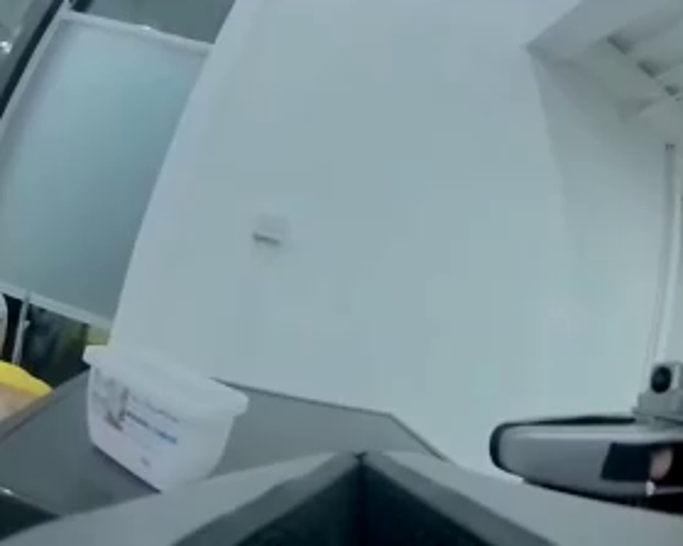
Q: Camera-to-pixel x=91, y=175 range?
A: Estimated at 1.31 m.
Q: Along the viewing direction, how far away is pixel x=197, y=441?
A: Approximately 0.28 m.
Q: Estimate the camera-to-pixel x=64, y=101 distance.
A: 1.29 m, roughly.
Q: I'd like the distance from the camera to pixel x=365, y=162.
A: Its depth is about 1.20 m.
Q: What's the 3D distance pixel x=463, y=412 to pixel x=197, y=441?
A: They're about 1.19 m apart.
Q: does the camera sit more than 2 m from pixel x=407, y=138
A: nope
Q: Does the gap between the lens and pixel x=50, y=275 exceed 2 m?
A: nope
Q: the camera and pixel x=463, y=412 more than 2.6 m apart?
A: nope
